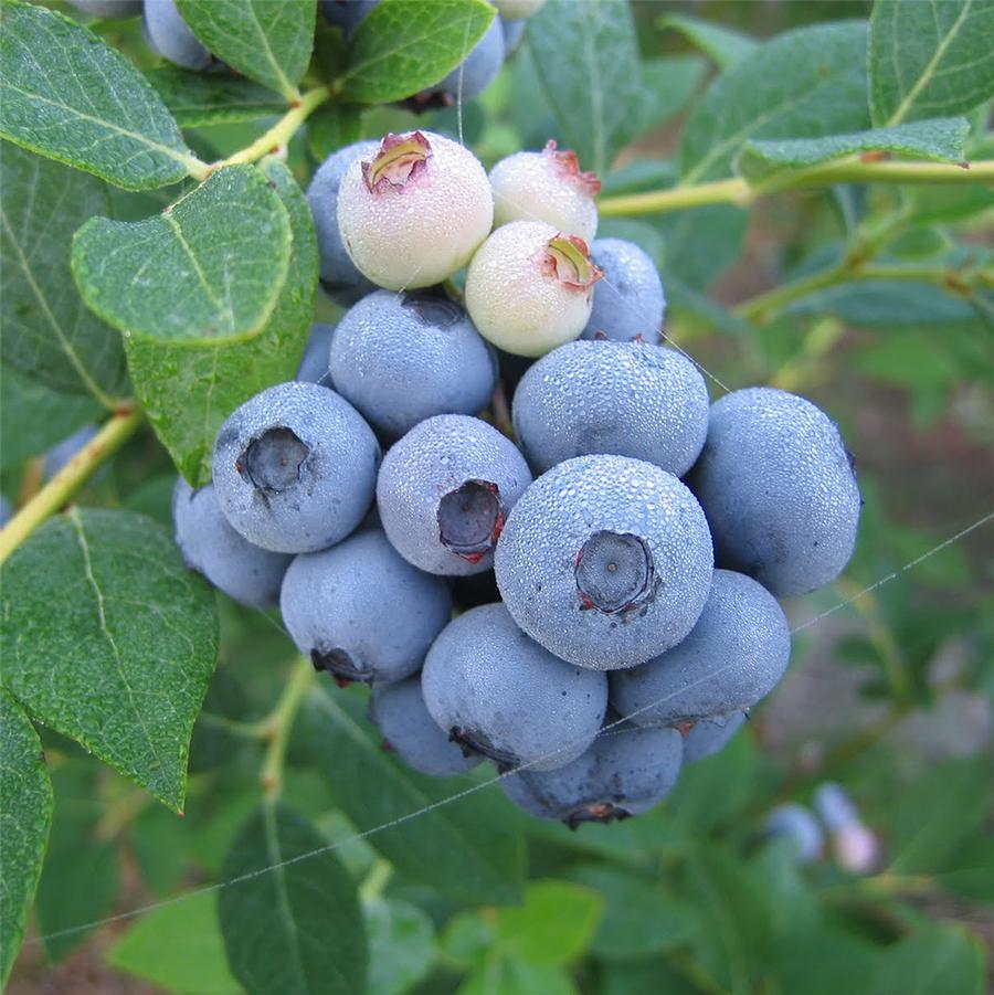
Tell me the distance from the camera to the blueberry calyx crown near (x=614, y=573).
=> I'd say 0.11 metres.
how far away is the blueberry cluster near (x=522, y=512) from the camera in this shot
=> About 0.12 metres from the camera.
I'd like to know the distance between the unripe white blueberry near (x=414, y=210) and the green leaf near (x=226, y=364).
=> Straight line: 0.02 metres.
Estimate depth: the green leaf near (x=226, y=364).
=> 0.13 metres from the camera.
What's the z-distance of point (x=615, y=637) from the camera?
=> Depth: 0.11 metres.
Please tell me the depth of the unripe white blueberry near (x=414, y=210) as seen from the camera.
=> The depth is 0.13 metres.
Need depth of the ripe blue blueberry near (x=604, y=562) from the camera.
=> About 0.11 metres from the camera.
